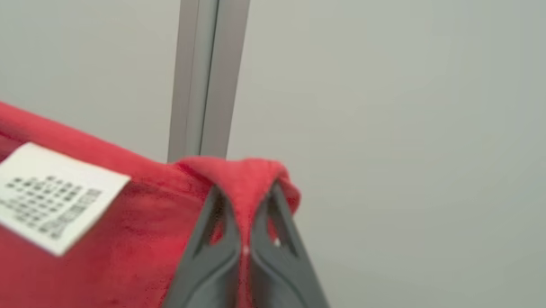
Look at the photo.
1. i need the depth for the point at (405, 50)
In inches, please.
17.1 in.
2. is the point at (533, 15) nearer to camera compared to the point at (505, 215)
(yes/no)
Yes.
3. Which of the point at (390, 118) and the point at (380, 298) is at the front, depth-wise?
The point at (390, 118).
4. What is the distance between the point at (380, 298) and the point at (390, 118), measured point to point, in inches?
9.1 in.
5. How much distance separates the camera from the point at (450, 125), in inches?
18.0 in.
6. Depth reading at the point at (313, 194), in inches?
19.9 in.
